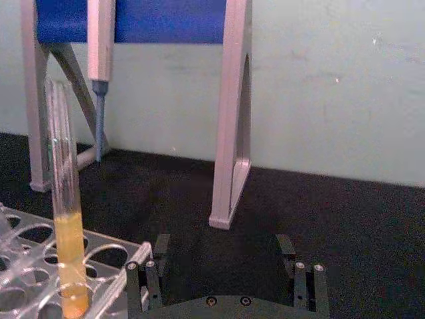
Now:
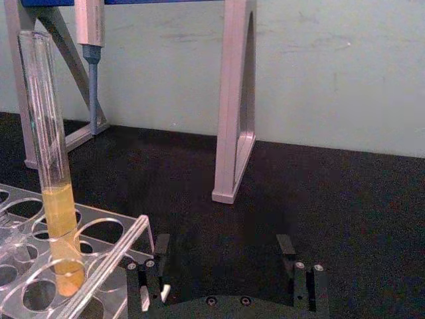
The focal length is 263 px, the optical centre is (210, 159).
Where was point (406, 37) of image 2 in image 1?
[387, 76]
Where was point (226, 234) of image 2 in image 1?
[222, 259]
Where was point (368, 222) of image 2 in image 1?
[357, 249]
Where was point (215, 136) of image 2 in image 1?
[213, 162]
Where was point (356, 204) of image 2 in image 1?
[345, 230]
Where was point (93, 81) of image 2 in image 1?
[100, 112]
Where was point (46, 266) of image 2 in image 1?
[57, 290]
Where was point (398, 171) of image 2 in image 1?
[386, 198]
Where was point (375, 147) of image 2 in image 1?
[364, 174]
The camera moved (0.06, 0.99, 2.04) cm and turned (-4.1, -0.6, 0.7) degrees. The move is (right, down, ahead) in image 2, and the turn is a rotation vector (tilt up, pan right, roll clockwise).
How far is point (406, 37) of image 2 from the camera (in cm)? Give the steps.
In image 1: (387, 76)
Lens distortion: small
Corrected for the turn = (387, 76) rotated by (4.1, 0.6, -0.7) degrees = (395, 52)
Disparity in y = 52 - 37 = 15 px
Pixels from centre = 52 - 159 = -107 px
Depth = (focal length * move down - pixels from centre * move ahead) / disparity = (263 * 0.99 - (-107) * 2.04) / 15 = (260.37 - (-218.28)) / 15 = 478.65 / 15 = 31.9 cm
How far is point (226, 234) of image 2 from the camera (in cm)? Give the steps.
In image 1: (222, 259)
Lens distortion: small
Corrected for the turn = (222, 259) rotated by (4.1, 0.6, -0.7) degrees = (226, 238)
Disparity in y = 238 - 234 = 4 px, too small to triangulate
Depth: about 26.5 cm
